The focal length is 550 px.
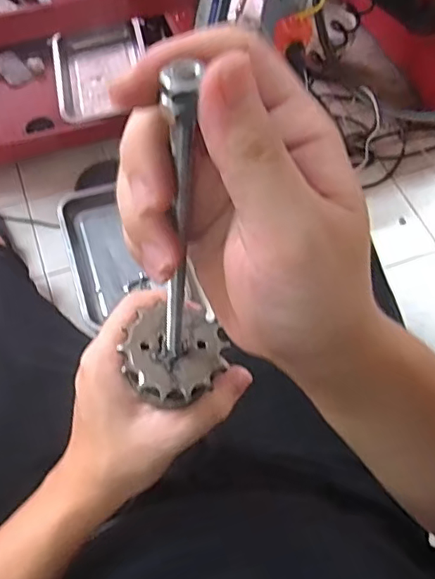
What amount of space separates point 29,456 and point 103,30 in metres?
1.223

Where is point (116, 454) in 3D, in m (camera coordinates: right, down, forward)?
(-0.055, 0.088, 0.294)

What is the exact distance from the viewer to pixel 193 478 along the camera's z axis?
39.2cm

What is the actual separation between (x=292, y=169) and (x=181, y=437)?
0.180m

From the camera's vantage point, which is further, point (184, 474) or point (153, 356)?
point (184, 474)

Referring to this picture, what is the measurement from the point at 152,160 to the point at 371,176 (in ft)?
4.040

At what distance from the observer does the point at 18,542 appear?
29.3cm

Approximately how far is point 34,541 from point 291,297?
8.61 inches

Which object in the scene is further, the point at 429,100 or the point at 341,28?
the point at 429,100

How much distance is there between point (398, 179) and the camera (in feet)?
4.334

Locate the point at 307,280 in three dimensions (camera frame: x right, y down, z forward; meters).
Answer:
(0.026, -0.003, 0.163)

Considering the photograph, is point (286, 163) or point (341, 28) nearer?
point (286, 163)

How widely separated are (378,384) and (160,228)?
0.110 meters

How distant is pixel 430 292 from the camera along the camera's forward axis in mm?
1247

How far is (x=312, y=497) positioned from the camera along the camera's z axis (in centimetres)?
40.7

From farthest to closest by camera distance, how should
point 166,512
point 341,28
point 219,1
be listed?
point 341,28, point 219,1, point 166,512

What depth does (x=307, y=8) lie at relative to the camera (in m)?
0.977

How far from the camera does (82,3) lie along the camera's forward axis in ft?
4.231

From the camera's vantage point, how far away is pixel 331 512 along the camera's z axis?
392 millimetres

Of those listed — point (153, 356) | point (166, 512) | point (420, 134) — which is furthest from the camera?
point (420, 134)

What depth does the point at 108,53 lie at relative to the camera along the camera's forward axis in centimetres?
132.5

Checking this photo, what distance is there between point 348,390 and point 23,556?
0.194 m

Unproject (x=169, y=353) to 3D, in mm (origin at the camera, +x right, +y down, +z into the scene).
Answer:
(-25, 32, 284)
